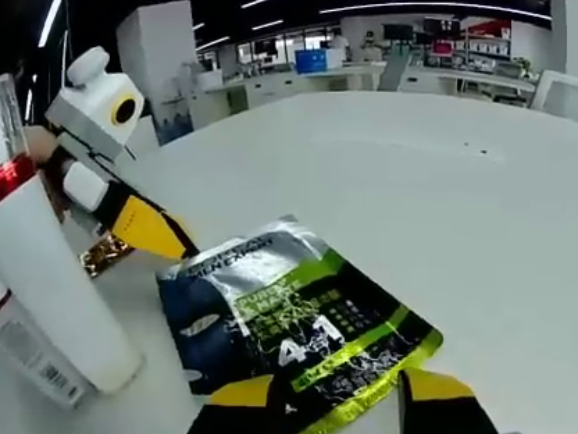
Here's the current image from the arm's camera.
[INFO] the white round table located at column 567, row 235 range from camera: 6 inches
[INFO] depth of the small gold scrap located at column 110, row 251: 10 inches
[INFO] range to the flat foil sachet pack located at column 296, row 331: 5 inches
